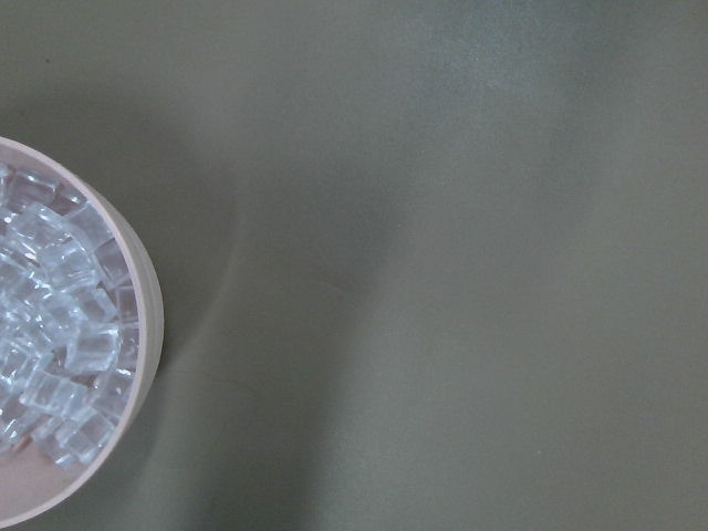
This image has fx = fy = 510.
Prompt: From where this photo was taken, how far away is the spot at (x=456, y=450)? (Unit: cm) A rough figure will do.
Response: 33 centimeters

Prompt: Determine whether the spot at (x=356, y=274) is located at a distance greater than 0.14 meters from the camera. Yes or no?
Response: yes

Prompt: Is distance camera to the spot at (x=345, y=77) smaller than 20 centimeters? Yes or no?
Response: no

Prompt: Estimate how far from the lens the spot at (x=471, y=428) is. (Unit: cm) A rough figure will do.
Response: 33 centimeters

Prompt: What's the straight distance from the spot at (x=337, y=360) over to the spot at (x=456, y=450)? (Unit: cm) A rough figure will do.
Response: 10 centimeters

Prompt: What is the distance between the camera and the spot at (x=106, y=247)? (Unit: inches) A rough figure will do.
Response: 11 inches

